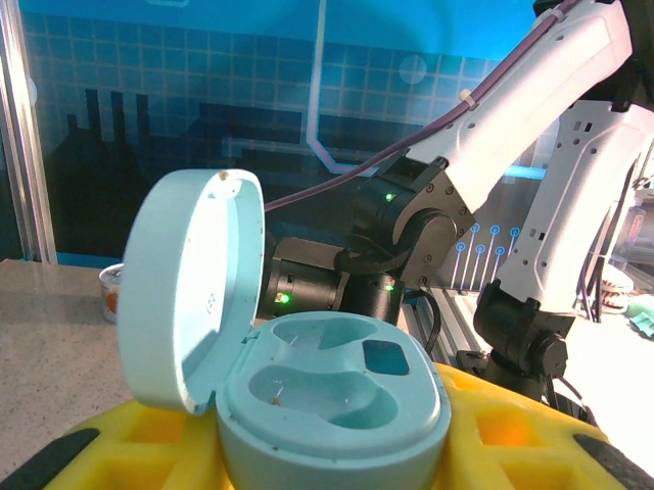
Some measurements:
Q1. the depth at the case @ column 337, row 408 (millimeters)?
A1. 74 mm

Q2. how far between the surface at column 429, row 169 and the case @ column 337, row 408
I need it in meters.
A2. 0.234 m

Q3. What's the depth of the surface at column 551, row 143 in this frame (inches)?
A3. 26.2 in

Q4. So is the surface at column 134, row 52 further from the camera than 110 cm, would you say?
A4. no

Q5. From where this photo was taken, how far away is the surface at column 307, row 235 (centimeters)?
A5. 27.9 cm

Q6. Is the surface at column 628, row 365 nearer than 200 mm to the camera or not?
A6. no

